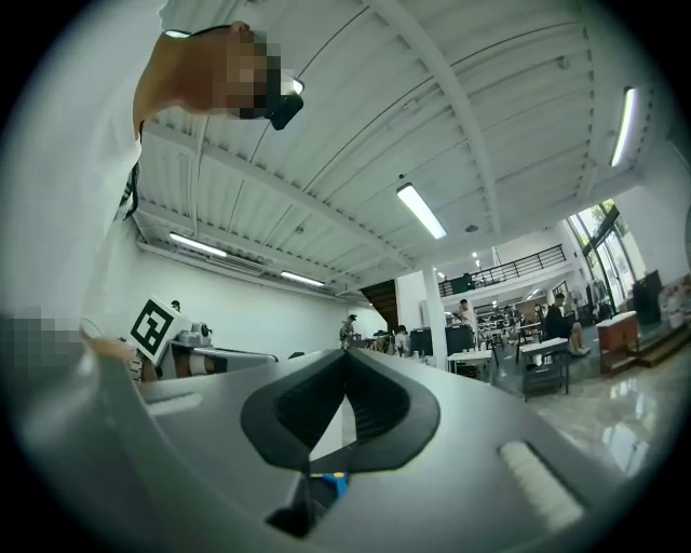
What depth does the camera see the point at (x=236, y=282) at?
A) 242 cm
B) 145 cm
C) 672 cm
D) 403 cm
D)
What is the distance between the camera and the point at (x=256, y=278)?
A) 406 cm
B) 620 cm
A)
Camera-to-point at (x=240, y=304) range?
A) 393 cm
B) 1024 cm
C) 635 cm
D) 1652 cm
A)
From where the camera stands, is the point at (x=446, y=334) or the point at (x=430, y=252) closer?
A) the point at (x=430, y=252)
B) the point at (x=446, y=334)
B)
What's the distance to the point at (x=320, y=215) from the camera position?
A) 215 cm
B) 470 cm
A)
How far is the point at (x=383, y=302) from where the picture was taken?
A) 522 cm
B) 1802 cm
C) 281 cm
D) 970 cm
A)
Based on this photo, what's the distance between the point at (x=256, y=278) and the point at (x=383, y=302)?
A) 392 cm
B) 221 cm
A)
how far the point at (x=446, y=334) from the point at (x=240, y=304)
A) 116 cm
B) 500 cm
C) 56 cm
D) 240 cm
B)
